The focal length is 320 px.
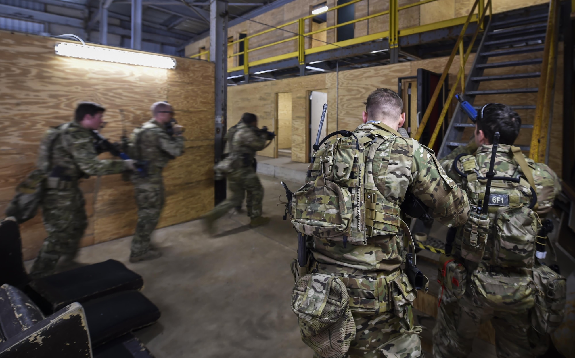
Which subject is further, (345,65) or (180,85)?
(345,65)

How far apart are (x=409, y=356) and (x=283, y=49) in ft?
41.1

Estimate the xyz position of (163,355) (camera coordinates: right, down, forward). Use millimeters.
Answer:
(-949, 1353, 2416)

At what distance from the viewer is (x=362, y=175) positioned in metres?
1.60

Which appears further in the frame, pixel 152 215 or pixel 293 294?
pixel 152 215

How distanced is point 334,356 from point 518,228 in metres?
1.30

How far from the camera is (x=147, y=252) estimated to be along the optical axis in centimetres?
416

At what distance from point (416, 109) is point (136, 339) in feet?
18.6

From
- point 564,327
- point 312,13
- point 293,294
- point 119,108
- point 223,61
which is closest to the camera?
point 293,294

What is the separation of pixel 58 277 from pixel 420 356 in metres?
3.06

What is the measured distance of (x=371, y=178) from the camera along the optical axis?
1609mm

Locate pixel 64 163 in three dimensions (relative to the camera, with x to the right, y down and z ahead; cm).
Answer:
(-240, -17, 341)

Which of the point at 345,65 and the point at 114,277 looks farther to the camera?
the point at 345,65

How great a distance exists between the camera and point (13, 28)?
15.0 m

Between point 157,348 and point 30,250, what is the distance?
105 inches

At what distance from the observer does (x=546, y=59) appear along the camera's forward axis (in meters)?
3.24

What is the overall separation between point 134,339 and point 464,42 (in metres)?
8.27

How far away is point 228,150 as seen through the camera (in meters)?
5.46

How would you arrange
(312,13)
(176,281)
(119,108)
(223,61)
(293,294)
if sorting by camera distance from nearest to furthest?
(293,294) < (176,281) < (119,108) < (223,61) < (312,13)

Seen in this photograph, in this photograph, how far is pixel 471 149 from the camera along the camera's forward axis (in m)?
2.34

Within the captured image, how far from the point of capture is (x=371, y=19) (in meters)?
9.55

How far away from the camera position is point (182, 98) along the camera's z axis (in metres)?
5.14

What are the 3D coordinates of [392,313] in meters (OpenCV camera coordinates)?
(0.55, 0.71, 1.65)
